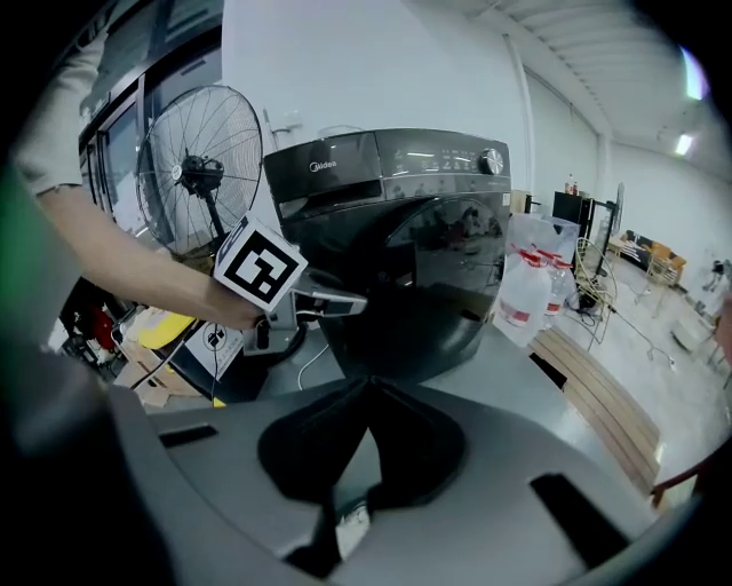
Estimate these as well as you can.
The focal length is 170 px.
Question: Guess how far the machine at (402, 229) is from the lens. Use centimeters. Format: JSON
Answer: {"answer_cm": 31.3}

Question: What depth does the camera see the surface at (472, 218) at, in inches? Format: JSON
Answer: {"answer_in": 13.4}

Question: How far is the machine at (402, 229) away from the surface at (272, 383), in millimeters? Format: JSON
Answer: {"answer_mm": 993}

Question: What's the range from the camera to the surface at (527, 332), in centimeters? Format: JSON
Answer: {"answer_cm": 75.0}

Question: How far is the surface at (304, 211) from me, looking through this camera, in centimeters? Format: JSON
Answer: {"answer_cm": 29.2}

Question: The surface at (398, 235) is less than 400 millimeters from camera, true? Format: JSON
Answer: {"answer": true}

